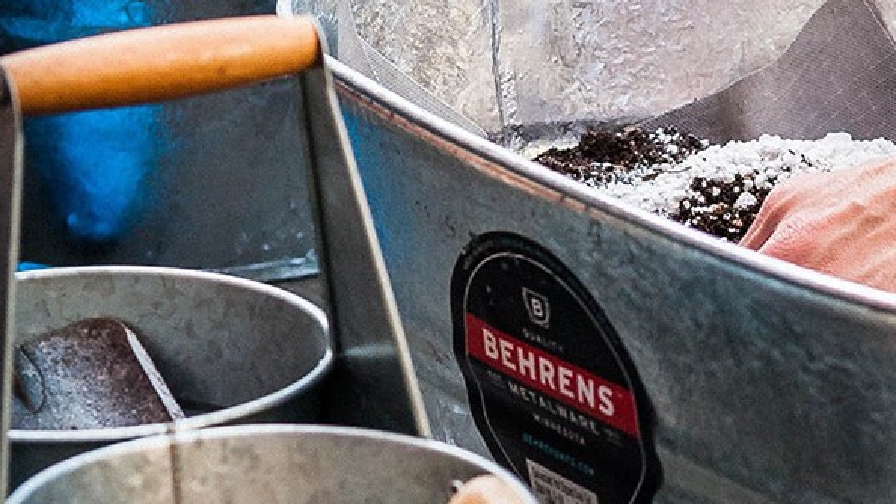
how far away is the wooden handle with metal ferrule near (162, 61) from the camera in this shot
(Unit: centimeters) 116.8 centimeters.
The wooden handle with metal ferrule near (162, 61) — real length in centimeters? 12.0 centimeters.
